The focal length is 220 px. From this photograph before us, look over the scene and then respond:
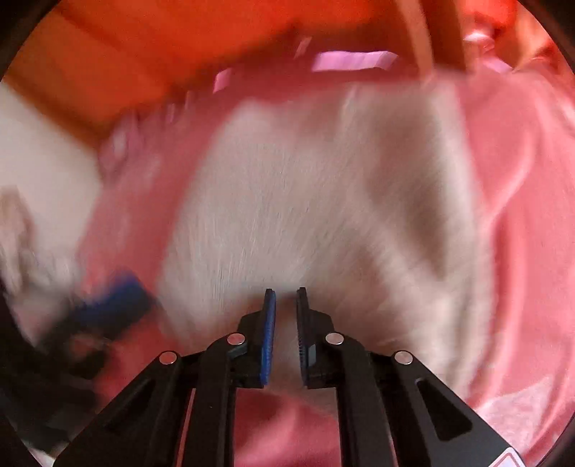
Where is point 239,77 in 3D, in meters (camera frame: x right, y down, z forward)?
(-0.118, -0.394, 0.419)

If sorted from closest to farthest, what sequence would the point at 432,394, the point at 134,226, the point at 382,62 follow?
the point at 432,394, the point at 382,62, the point at 134,226

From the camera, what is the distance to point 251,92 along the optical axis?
1.223ft

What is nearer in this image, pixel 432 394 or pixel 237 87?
pixel 432 394

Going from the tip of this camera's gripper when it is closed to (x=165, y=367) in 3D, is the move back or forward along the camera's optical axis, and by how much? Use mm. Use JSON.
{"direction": "back", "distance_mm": 71}

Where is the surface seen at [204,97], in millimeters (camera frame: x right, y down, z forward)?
(-222, -378, 467)

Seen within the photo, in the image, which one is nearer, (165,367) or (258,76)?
(165,367)

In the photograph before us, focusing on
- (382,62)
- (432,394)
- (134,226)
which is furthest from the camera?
(134,226)

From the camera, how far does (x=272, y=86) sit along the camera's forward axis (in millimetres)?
350

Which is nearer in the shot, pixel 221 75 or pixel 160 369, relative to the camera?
pixel 160 369

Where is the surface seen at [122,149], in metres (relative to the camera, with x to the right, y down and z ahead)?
(-0.504, -0.277, 0.491)

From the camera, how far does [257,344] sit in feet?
0.25

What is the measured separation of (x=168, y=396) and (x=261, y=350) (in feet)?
0.13

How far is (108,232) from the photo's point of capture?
0.41 meters

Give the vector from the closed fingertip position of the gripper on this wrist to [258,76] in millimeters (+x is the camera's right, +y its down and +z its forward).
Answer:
(-65, -396, 257)

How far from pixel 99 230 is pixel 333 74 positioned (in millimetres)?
673

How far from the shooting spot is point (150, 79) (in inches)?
14.13

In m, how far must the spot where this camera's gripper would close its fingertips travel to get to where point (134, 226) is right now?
0.37

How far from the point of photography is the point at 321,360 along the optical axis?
6.9 cm

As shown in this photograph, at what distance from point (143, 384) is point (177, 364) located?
0.01 meters

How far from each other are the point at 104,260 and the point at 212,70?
1.664 ft

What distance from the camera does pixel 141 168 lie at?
46.2cm

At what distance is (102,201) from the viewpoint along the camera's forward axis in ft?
1.73

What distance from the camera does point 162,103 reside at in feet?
1.46

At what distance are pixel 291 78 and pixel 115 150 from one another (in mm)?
567

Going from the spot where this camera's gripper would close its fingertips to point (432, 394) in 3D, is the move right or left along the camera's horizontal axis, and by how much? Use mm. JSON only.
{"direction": "right", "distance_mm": 44}

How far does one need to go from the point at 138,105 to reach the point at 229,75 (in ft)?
0.87
